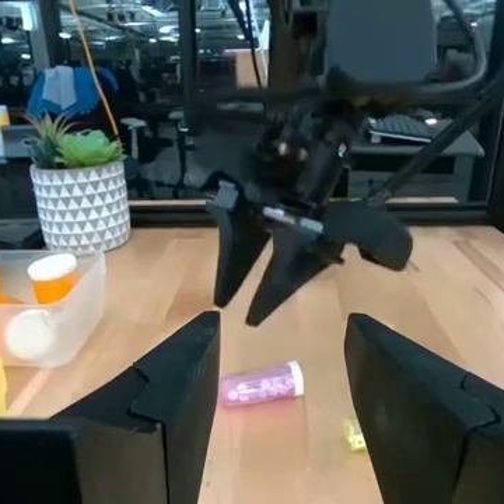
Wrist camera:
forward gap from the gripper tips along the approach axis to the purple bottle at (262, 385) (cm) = 19.8
